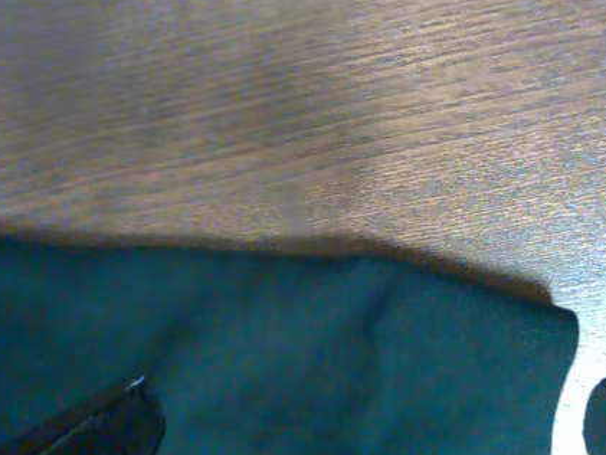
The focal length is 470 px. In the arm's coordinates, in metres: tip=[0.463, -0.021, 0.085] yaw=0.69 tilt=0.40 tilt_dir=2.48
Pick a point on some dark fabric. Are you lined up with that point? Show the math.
Dark fabric: pixel (360, 375)
Spot straight below the gripper: (392, 311)
Error right in the image: about -0.012 m
Error up in the image: about -0.027 m
Image right, in the arm's axes = (cos(yaw), sin(yaw)) = (cos(0.69), sin(0.69)) = (0.771, 0.637)
Image up, in the arm's axes = (-sin(yaw), cos(yaw)) = (-0.637, 0.771)
Move = error right * image right + error up * image up = -0.012 * (0.771, 0.637) + (-0.027) * (-0.637, 0.771) = (0.008, -0.028) m
Target = tip + move = (0.463, -0.021) + (0.008, -0.028) = (0.471, -0.049) m
Length of the move = sqrt(0.008^2 + (-0.028)^2) = 0.029 m
Lined up (within 0.02 m)? 0.029 >= 0.02, so no
